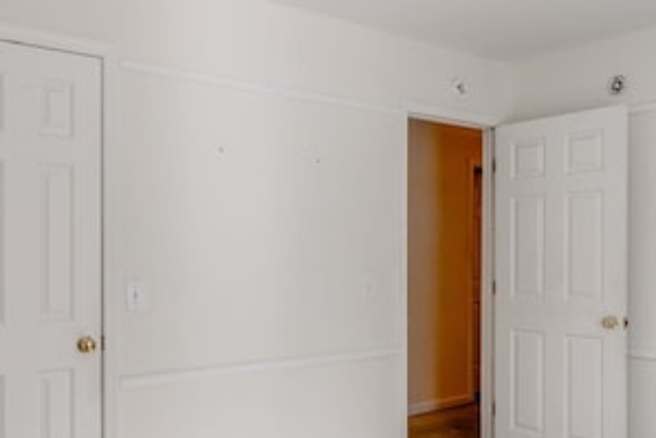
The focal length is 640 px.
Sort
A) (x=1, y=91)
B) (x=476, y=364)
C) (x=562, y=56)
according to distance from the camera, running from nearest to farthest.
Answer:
(x=1, y=91)
(x=562, y=56)
(x=476, y=364)

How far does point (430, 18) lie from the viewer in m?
3.47

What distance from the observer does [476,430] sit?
4947mm

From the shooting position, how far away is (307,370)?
10.6ft

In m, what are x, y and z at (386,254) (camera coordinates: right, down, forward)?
(0.31, 0.20, 3.60)

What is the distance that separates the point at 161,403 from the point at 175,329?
330 millimetres

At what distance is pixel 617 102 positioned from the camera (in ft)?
12.5

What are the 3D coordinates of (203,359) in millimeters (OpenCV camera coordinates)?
(-572, 646, 2856)

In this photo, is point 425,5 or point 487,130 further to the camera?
point 487,130

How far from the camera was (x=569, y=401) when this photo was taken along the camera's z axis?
3.75m

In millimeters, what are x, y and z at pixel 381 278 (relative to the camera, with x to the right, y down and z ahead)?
(289, 338, 3577)

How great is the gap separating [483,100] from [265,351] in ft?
7.14

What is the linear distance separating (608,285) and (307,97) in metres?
1.95

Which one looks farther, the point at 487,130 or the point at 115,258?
the point at 487,130

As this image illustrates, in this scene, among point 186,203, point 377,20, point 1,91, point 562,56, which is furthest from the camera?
point 562,56

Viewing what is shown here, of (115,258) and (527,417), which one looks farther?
(527,417)

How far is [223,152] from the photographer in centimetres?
298

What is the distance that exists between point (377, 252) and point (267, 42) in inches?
49.0

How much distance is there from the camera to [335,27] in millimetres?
3431

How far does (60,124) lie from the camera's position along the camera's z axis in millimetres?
2520

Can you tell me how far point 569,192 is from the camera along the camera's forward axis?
12.5 feet

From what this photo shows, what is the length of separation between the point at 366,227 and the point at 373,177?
280mm

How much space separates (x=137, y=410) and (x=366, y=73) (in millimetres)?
2100
